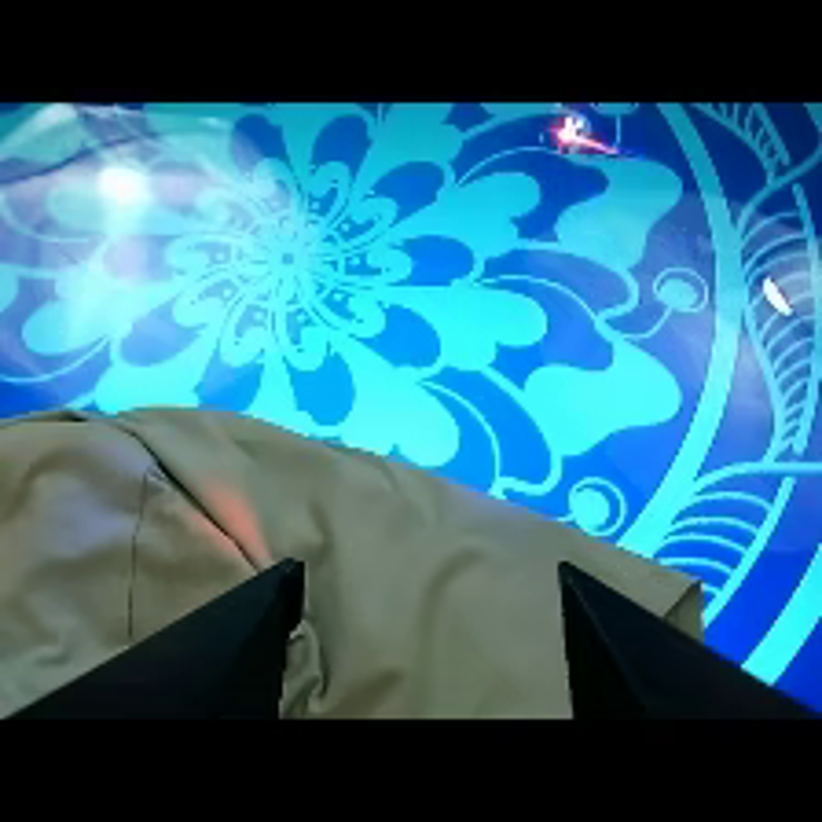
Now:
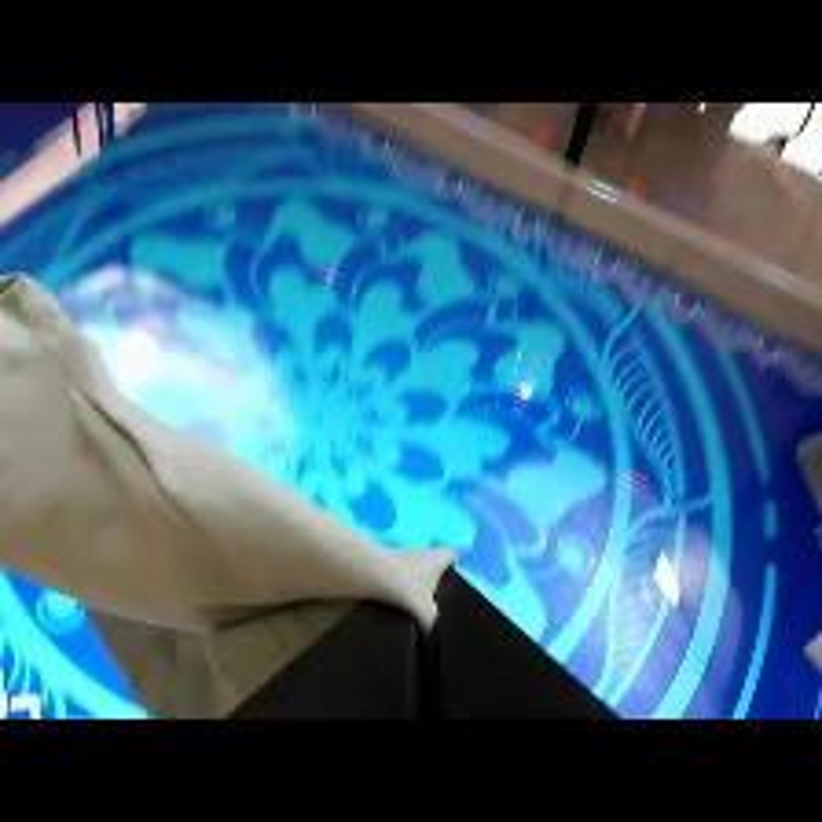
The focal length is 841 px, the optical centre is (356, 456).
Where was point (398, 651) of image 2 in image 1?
on the gripper
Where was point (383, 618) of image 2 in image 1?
on the gripper
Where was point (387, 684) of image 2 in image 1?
on the gripper
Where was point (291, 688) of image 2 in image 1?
on the gripper
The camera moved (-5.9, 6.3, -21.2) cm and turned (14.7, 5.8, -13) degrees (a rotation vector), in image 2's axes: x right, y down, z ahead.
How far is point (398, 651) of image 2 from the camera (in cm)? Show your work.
In image 1: it moves with the camera, so can't triangulate
Depth ~ 12.5 cm
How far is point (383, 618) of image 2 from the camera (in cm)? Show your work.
In image 1: it moves with the camera, so can't triangulate
Depth ~ 13.5 cm
